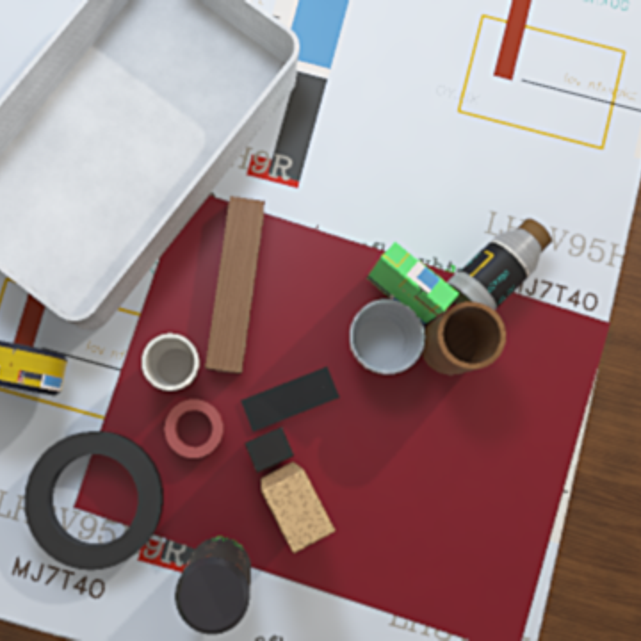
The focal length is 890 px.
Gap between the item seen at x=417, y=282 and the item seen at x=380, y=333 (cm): 0.6
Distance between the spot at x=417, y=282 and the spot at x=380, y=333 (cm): 9.6
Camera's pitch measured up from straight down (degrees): 8
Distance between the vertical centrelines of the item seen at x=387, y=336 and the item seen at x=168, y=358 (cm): 18.0
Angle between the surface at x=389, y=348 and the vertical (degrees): 89
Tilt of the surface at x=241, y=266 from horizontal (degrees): 0
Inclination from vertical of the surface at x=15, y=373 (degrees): 71
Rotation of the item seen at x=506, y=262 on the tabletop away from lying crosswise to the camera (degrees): 44
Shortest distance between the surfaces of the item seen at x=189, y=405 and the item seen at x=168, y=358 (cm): 1.2
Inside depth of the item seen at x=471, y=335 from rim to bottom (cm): 7.6
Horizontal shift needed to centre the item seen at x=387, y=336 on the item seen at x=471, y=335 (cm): 6.1
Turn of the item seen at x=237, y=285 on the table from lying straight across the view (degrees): 83
